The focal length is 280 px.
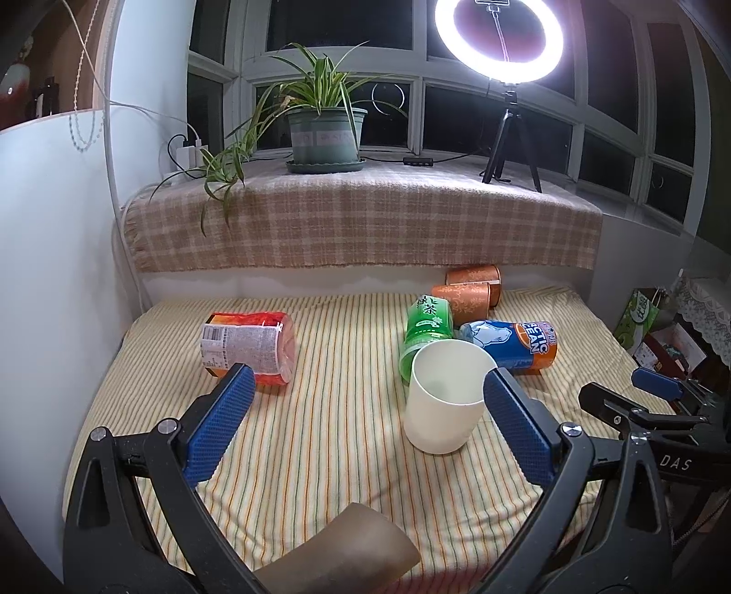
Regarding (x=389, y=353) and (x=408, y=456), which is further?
(x=389, y=353)

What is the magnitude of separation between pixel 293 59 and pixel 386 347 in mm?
1114

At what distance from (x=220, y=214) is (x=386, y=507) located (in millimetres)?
433

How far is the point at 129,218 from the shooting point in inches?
14.01

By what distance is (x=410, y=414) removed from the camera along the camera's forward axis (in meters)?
0.23

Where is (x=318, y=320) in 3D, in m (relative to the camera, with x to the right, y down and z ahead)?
(-0.073, 0.048, 0.420)

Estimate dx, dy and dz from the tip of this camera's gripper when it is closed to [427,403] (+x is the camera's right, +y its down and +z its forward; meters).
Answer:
(0.047, 0.053, 0.071)

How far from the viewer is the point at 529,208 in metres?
0.41

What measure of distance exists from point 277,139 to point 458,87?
0.79 metres

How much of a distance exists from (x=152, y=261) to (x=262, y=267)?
224 millimetres

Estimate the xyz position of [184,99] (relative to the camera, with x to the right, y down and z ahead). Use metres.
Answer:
(-0.471, -0.491, 0.487)

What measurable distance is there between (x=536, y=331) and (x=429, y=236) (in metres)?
0.22

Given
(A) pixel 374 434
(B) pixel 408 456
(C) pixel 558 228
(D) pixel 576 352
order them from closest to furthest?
(B) pixel 408 456 < (A) pixel 374 434 < (D) pixel 576 352 < (C) pixel 558 228

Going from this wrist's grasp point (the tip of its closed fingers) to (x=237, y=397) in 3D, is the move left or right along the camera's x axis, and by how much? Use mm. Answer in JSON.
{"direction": "left", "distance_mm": 48}

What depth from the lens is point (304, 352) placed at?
14.23 inches

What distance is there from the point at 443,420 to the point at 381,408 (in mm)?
101

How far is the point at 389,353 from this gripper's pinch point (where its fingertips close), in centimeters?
24.0

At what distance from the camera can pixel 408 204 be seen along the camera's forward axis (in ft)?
1.31

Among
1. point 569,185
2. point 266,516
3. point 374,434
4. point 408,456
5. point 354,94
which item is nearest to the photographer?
point 266,516

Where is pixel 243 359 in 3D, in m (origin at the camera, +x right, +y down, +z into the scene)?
(-0.129, 0.073, 0.269)

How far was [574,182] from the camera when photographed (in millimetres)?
1148

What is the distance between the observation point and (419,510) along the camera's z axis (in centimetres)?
18.5

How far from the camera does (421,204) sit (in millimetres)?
401

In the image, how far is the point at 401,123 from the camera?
1033mm

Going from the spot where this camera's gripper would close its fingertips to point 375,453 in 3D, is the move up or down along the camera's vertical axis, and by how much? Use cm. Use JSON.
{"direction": "down", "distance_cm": 12.5}

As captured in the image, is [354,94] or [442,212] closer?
[442,212]

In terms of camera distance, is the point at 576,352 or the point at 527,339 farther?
the point at 576,352
